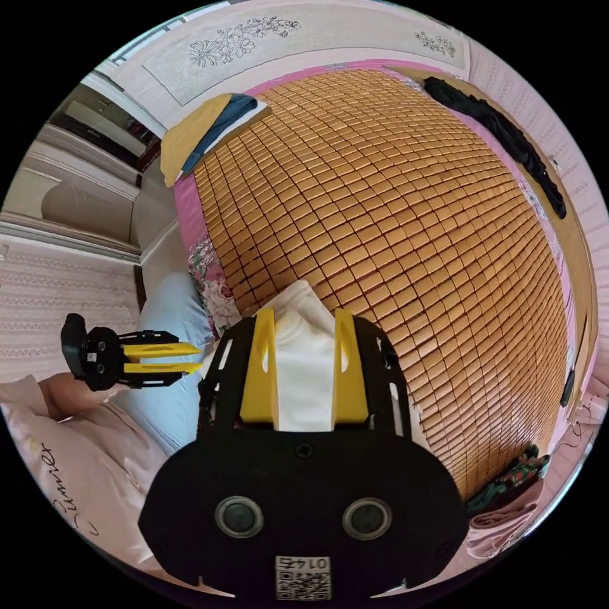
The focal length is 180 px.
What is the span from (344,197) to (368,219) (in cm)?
6.2

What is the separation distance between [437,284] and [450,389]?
0.193 m

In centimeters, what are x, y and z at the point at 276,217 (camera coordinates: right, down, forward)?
(-5.2, -17.4, 29.8)

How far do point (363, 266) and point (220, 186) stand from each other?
373 millimetres

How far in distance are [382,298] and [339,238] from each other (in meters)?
0.120

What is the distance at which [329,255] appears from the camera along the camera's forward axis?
0.279m

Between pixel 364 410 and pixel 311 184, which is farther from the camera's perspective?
pixel 311 184

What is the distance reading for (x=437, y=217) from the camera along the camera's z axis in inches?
9.68

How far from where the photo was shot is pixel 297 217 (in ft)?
0.950

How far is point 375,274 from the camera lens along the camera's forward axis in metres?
0.267

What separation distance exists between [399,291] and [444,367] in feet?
0.525

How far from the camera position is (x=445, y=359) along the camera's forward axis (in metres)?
0.245

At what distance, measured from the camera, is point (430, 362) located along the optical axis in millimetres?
251

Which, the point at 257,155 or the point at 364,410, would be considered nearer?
the point at 364,410

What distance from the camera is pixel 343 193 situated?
10.90 inches

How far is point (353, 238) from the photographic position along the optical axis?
272mm

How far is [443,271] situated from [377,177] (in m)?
0.213

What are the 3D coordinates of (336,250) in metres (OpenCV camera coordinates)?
(0.051, -0.099, 0.277)

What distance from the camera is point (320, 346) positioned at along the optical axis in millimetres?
255

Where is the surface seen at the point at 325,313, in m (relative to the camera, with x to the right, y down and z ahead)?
(0.030, 0.003, 0.262)
